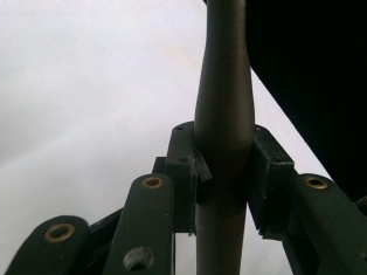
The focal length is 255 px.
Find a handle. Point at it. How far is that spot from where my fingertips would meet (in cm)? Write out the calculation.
Where the fingertips would meet: at (214, 145), depth ≈ 11.2 cm
Handle: at (223, 117), depth ≈ 8.3 cm
Forward = object depth - fingertip depth = 8.3 - 11.2 = -2.9 cm
Right of the fingertips ≈ 0.1 cm
Down from the fingertips ≈ -0.9 cm
Straight-line distance = sqrt(forward^2 + right^2 + down^2) = sqrt((-2.9)^2 + 0.1^2 + (-0.9)^2) = 3.0 cm
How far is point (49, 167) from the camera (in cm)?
18.3
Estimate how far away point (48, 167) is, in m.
0.182
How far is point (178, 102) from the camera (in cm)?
28.2
